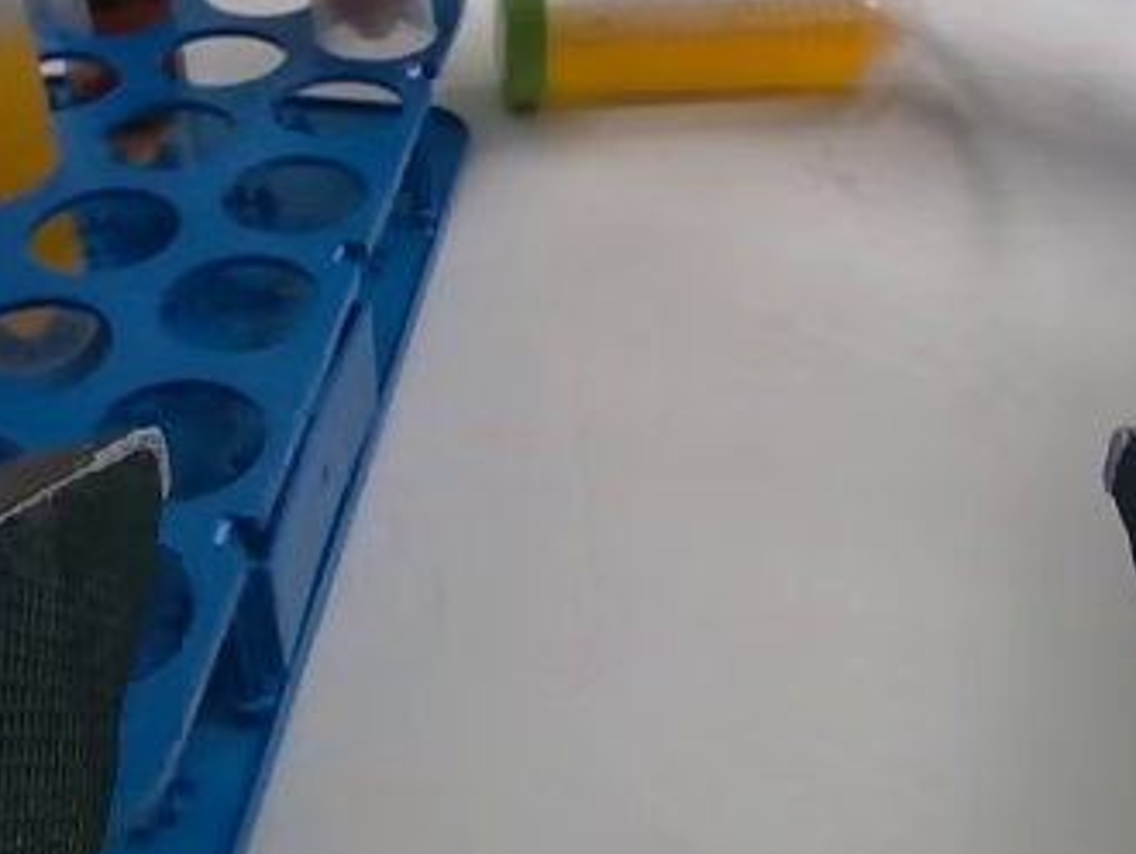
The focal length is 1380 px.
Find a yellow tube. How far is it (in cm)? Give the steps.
Location: (703, 46)
Endpoints: (497, 46), (893, 46)
Span in pixels = 893 − 497 = 396 px
Real span ≈ 11.0 cm
Depth = focal length × real span ÷ span in pixels = 1380 × 11.0 ÷ 396 = 38.3 cm
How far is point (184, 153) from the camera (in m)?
0.282
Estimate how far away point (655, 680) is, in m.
0.227
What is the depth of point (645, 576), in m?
0.245
